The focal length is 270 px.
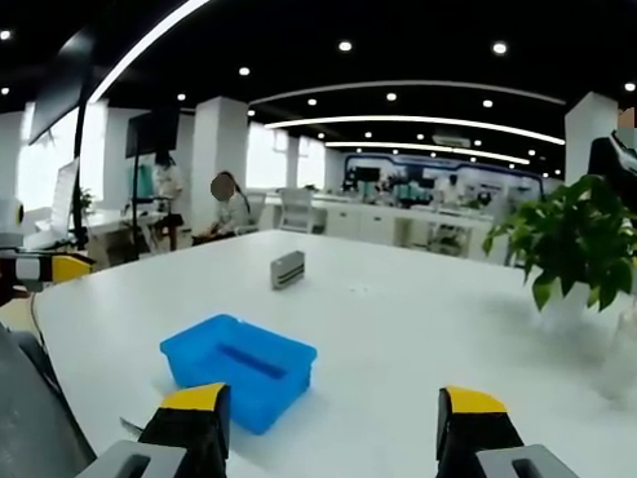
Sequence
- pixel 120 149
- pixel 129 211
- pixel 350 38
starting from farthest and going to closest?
pixel 120 149
pixel 350 38
pixel 129 211

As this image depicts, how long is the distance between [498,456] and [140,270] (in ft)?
2.799

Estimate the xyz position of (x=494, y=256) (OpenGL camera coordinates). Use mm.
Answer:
(1609, -136, -2135)

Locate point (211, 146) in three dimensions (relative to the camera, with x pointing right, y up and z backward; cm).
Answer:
(-162.7, 141.6, -376.2)

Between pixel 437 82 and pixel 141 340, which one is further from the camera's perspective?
pixel 437 82

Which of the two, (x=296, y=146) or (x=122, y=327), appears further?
(x=296, y=146)

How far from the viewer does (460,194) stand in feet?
15.430

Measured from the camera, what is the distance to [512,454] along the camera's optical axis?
0.057 m

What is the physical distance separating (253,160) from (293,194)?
2.427 m

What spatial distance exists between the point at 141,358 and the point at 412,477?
381 millimetres

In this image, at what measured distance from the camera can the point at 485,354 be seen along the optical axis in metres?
0.361

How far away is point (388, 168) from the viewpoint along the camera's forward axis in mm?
5259

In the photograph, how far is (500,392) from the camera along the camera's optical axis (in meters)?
0.267

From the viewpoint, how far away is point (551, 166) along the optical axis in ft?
12.370

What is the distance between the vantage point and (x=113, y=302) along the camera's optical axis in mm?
462

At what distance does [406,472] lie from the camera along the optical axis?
0.572ft

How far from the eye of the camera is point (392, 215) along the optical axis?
2.642 m

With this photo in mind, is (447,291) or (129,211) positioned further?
(129,211)

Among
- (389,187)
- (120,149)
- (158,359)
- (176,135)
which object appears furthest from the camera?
(389,187)

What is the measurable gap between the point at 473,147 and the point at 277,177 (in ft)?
13.404

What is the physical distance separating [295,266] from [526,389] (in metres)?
0.550

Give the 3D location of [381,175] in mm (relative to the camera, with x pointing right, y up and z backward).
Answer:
(1246, 1285, -5241)

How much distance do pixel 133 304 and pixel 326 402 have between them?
453 millimetres
